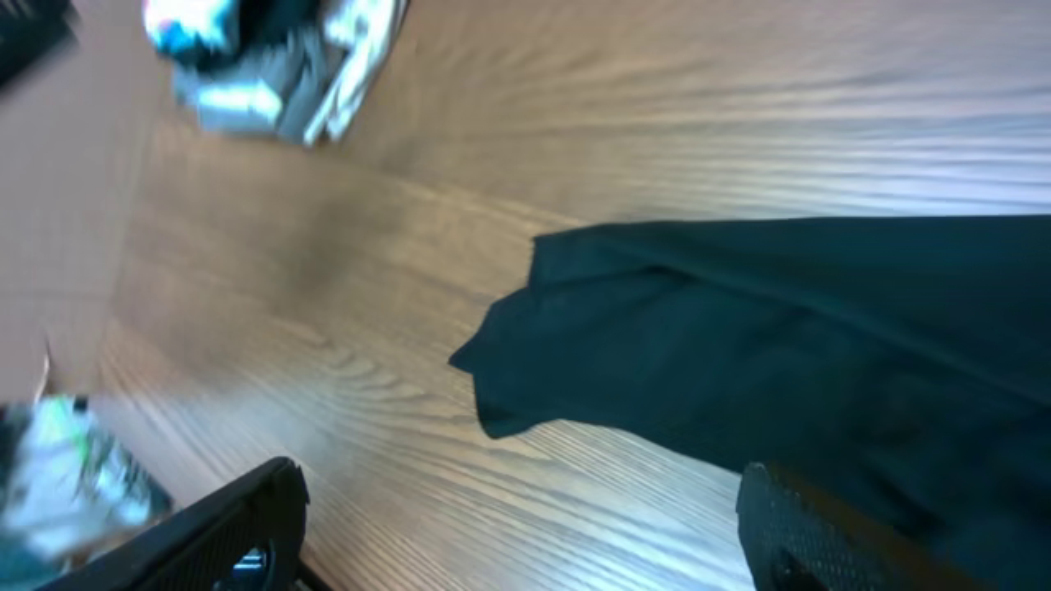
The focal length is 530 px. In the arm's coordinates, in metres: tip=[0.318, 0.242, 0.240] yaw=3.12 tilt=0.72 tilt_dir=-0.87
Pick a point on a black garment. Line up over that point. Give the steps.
Black garment: at (823, 347)
Going straight down, the gripper lands at: (733, 390)
Gap right in the image ≈ 0.045 m
Gap up in the image ≈ 0.025 m
Image right, in the arm's axes = (cos(yaw), sin(yaw)) = (cos(3.12), sin(3.12)) = (-1.000, 0.022)
Image up, in the arm's axes = (-sin(yaw), cos(yaw)) = (-0.022, -1.000)
Move = gap right × image right + gap up × image up = 0.045 × (-1.000, 0.022) + 0.025 × (-0.022, -1.000) = (-0.046, -0.024) m
Goal = tip + move = (0.318, 0.242) + (-0.046, -0.024) = (0.272, 0.218) m
Length of the move = √((-0.046)² + (-0.024)²) = 0.052 m
Lined up already (within 0.02 m)? 0.052 ≥ 0.02, so no
